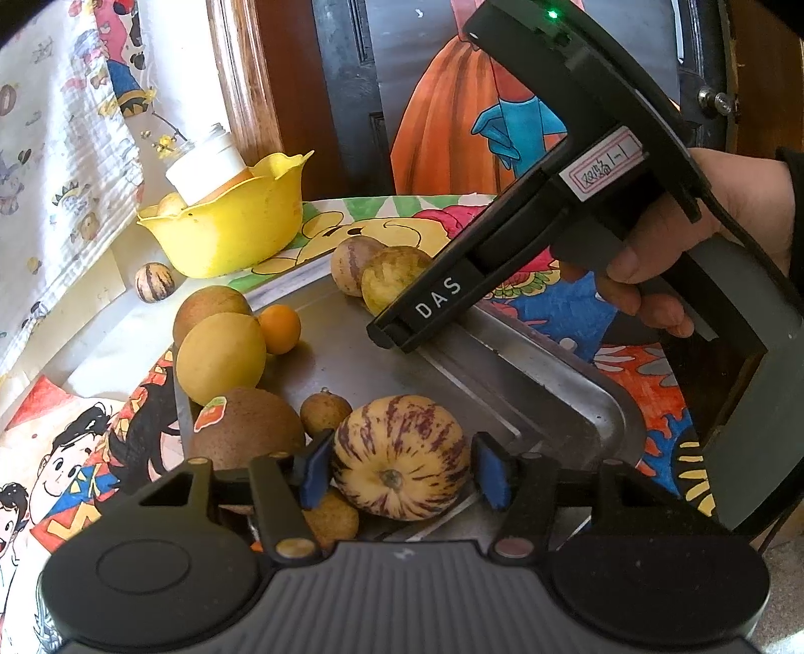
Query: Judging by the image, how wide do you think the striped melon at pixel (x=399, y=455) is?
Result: Best guess: 4.8cm.
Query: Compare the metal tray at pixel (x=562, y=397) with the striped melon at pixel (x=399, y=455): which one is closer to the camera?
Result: That's the striped melon.
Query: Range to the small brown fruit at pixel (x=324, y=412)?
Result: Its depth is about 17.6cm.
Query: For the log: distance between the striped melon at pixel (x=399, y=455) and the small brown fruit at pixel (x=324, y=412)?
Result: Close to 6.6cm.
